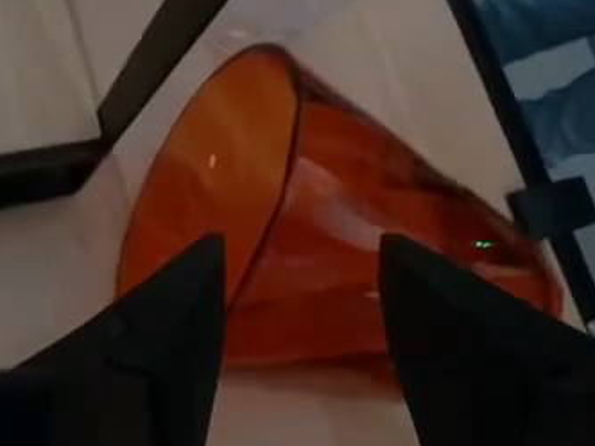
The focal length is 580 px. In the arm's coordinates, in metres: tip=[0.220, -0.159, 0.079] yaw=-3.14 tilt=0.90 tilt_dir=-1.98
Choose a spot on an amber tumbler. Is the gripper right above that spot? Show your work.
Amber tumbler: at (282, 172)
Where the gripper would land: (270, 289)
Offset right in the picture ≈ -0.001 m
Offset up in the picture ≈ 0.024 m
Picture right, in the arm's axes = (cos(yaw), sin(yaw)) = (cos(-3.14), sin(-3.14)) = (-1.000, -0.002)
Picture up, in the arm's axes = (-sin(yaw), cos(yaw)) = (0.002, -1.000)
Move = offset right * picture right + offset up * picture up = -0.001 * (-1.000, -0.002) + 0.024 * (0.002, -1.000) = (0.001, -0.024) m
New position = tip + move = (0.220, -0.159) + (0.001, -0.024) = (0.221, -0.183) m
Distance to move = sqrt(0.001^2 + (-0.024)^2) = 0.024 m
Lined up (within 0.02 m)? 0.024 >= 0.02, so no
